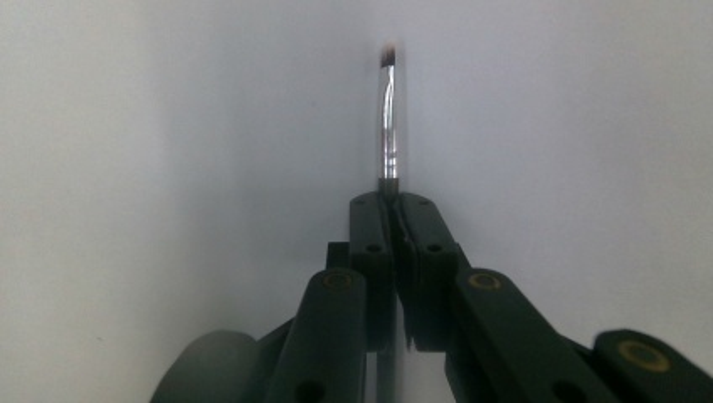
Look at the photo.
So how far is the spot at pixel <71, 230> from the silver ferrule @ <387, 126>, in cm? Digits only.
10.6
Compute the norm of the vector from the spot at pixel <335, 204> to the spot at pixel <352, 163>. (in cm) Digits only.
1.3
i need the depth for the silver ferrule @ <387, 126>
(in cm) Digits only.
10.6
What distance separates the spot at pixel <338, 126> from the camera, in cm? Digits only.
10.7
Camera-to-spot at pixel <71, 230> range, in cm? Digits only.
11.7
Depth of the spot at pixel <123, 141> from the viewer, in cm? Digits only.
11.1
